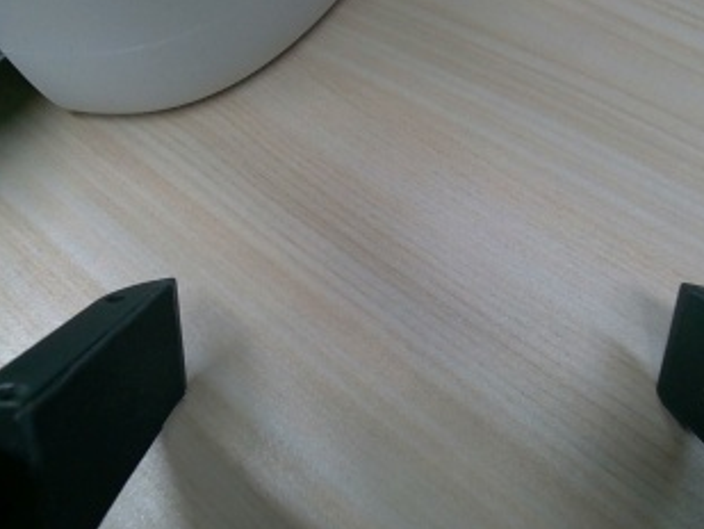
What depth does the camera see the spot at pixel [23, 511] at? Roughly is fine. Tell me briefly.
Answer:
Depth: 5cm.
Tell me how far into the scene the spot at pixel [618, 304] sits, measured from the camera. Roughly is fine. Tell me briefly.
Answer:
Somewhere near 10cm.
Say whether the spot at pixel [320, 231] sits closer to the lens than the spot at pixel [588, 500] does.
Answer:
No.
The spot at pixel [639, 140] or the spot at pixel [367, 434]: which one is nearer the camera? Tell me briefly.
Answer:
Looks like the spot at pixel [367, 434].
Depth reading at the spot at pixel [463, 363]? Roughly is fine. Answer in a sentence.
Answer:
It's roughly 10cm from the lens.
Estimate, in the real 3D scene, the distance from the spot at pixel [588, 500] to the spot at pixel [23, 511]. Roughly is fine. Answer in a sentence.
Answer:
I'd say 9cm.
